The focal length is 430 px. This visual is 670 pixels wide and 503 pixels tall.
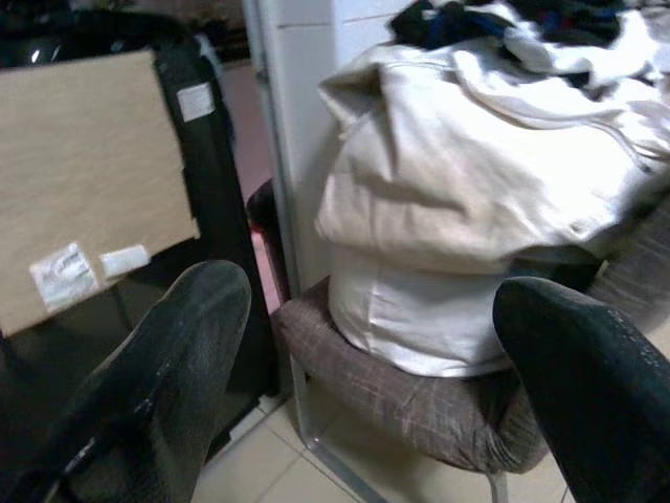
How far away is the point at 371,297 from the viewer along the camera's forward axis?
1.737 ft

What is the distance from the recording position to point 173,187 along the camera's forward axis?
0.635 m

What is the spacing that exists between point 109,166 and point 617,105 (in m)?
0.577

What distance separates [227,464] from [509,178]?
818 mm

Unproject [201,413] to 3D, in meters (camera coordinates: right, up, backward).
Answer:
(-0.024, -0.029, -0.075)

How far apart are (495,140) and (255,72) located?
1.720ft

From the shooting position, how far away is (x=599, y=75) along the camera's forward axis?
0.394 metres

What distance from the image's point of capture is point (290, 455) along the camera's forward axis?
892 millimetres

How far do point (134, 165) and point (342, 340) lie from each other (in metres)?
0.376

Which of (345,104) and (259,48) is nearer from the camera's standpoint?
(345,104)

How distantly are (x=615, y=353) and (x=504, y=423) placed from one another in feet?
1.519

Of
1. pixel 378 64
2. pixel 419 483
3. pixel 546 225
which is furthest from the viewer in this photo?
pixel 419 483

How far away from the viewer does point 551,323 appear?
7.9 cm

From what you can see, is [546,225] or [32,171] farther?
[32,171]

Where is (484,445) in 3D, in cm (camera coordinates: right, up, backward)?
(16.6, -22.1, -48.2)

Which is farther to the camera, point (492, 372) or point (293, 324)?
point (293, 324)

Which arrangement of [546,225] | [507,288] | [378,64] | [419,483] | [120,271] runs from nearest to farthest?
[507,288] → [546,225] → [378,64] → [120,271] → [419,483]

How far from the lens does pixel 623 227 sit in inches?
13.64

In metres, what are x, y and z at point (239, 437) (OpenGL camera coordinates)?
(-0.216, -0.407, -0.929)

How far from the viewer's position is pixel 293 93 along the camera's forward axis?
73.3 centimetres

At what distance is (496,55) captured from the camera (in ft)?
1.328

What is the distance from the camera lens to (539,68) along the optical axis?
38.6 centimetres

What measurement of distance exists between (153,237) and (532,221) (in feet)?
1.688
